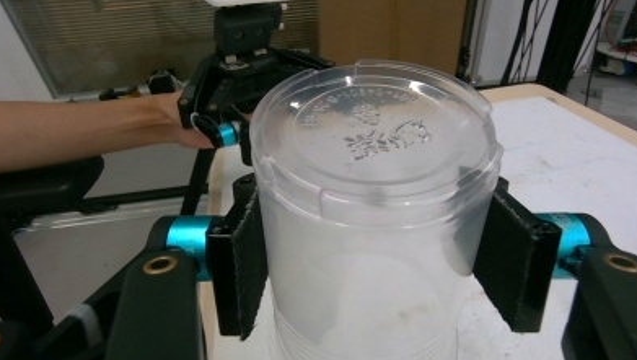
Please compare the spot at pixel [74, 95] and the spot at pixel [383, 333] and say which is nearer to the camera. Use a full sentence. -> In the comparison between the spot at pixel [74, 95] and the spot at pixel [383, 333], the closer to the camera is the spot at pixel [383, 333].
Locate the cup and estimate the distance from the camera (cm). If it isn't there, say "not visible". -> [375, 186], 6.9 cm
